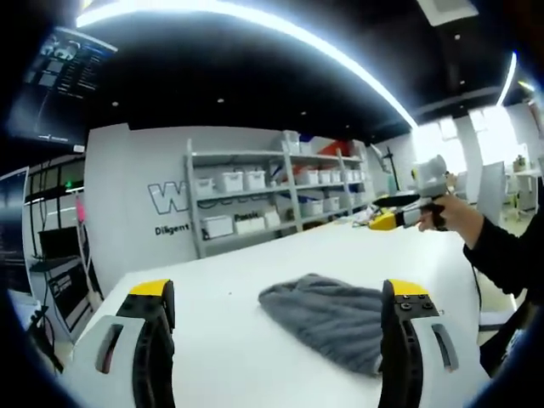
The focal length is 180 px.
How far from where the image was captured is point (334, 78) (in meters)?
2.284

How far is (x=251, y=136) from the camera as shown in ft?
10.865

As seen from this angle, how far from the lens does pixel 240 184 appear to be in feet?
7.676

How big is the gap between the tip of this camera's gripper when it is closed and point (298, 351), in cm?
20.9

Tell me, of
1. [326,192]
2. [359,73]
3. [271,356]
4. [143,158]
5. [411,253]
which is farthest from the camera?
[326,192]

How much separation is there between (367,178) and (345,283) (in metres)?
4.881

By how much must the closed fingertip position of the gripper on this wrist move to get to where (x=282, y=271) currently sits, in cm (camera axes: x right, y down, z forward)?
(3.0, 19.5, 49.4)

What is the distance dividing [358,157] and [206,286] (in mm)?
4615

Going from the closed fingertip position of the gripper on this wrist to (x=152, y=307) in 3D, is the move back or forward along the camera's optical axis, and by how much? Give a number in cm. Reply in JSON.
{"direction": "back", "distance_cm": 6.0}

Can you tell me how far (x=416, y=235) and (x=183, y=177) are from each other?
9.344 feet

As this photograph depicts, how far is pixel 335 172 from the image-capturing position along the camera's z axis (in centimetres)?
359.8

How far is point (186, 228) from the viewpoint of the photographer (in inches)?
96.36

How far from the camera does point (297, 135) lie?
3147 millimetres

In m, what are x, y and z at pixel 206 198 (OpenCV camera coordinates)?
(-0.835, -0.059, 2.083)

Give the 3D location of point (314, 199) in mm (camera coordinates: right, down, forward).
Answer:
(911, -91, 4048)

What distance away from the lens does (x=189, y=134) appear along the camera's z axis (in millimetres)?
2636

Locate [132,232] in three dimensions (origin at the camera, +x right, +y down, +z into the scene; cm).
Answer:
(-202.4, 41.4, 194.4)

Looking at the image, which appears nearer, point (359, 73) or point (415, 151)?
point (359, 73)

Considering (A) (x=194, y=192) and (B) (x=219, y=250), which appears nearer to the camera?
(A) (x=194, y=192)

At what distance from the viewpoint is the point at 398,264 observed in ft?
1.384

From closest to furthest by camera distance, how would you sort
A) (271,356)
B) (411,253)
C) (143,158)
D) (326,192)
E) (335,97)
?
1. (271,356)
2. (411,253)
3. (143,158)
4. (335,97)
5. (326,192)

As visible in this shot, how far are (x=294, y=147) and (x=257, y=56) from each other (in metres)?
1.711

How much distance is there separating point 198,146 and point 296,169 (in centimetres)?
206.2

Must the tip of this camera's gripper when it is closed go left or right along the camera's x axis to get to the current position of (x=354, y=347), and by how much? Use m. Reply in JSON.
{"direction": "right", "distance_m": 0.110}

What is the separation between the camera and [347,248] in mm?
734

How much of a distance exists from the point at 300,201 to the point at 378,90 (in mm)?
2736
